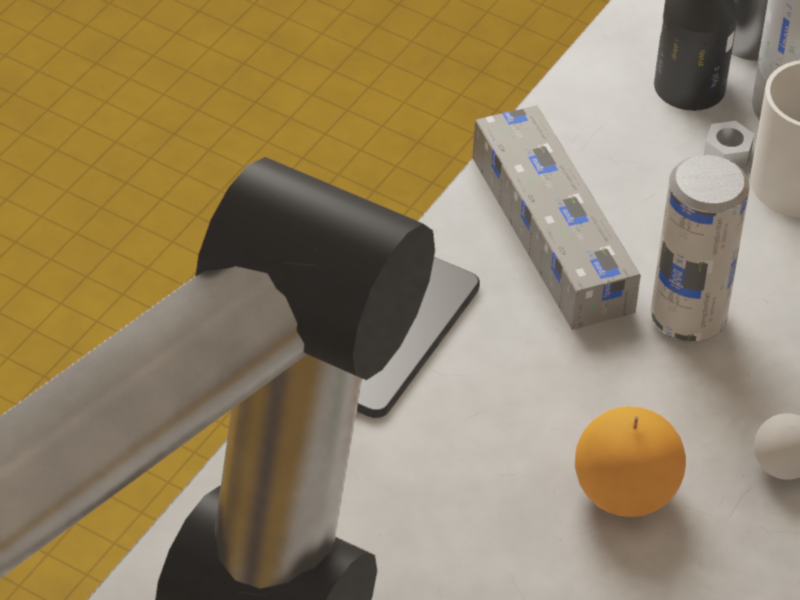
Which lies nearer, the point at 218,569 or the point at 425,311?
the point at 218,569

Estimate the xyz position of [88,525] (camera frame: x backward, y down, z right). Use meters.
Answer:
(-3.135, 0.235, -0.324)

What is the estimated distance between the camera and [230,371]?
1553mm

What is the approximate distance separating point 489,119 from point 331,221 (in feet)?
1.99

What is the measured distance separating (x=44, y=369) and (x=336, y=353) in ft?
5.76

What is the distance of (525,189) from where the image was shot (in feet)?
6.90

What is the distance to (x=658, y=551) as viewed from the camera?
1938mm

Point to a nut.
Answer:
(730, 137)

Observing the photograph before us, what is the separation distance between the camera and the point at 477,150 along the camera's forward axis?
216.4 cm

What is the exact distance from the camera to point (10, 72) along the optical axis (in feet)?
11.82

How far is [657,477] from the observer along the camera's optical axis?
75.36 inches

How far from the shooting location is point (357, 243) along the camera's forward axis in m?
1.55

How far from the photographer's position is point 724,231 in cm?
198.4

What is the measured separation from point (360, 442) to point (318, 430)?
37.1 centimetres

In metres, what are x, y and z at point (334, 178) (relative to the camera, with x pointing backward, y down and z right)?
(-3.502, -0.141, -0.076)

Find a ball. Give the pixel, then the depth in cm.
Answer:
(779, 446), 195.4 cm

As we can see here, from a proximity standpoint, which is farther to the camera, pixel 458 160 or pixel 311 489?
pixel 458 160

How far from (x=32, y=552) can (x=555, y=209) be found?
0.65 metres

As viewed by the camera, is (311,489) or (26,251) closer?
(311,489)
